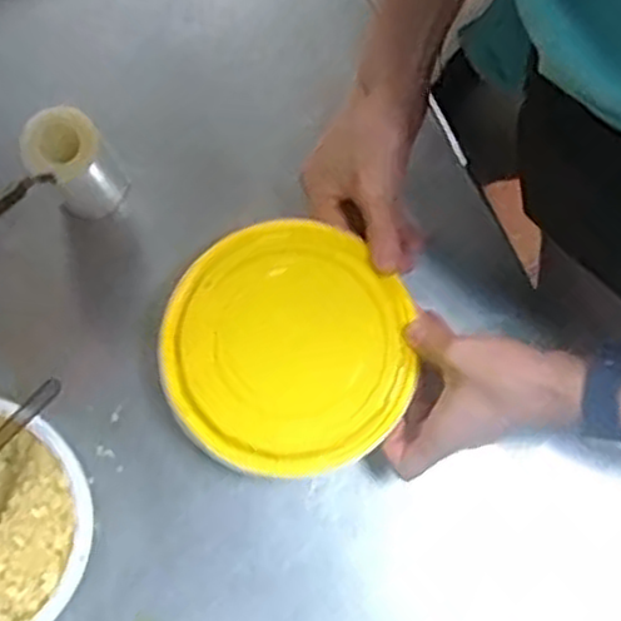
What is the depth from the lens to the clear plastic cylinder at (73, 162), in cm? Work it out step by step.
Edge pixels: (42, 110), (100, 218)
Real size parallel to the image plane: about 8.8 cm
Apparent size = sqrt((100 - 42)^2 + (218 - 110)^2) = 123 px
Focal length: about 890 px
Distance = focal length * real size / apparent size = 890 * 8.8 / 123 = 63.7 cm
